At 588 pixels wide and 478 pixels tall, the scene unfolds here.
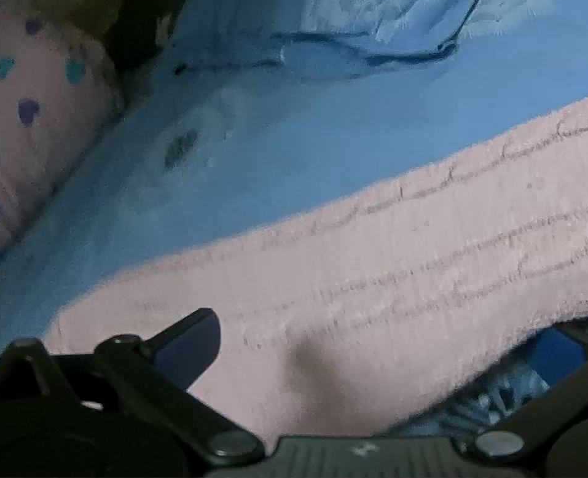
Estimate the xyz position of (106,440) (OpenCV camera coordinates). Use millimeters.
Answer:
(-28, 29, 58)

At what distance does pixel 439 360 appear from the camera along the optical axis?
14.2cm

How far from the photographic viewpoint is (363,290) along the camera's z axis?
18.1cm

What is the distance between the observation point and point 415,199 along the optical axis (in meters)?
0.193

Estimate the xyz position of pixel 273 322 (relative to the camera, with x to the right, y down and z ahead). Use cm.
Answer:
(-1.0, 3.7, 20.2)

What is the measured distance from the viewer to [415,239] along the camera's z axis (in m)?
0.180

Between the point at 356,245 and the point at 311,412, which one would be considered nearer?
the point at 311,412

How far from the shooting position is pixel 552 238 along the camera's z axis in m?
0.138

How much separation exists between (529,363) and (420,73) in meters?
0.198

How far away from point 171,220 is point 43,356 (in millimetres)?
273

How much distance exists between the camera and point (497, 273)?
14.6cm

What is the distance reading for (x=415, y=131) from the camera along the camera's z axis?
228 mm

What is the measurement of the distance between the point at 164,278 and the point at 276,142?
121 millimetres

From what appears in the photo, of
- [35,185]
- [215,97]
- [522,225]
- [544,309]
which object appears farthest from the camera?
[35,185]

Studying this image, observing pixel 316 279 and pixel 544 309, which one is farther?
pixel 316 279

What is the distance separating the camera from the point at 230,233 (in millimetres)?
278

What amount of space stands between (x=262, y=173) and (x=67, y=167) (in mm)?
592

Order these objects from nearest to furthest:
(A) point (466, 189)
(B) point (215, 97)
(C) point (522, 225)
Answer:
(C) point (522, 225) → (A) point (466, 189) → (B) point (215, 97)

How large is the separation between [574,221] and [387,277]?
0.246 ft

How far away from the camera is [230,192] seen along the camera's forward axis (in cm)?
31.2

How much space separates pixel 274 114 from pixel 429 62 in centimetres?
13.4

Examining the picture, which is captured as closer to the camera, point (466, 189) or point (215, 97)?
point (466, 189)

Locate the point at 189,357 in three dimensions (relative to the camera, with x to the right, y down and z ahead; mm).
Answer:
(-28, 31, 115)
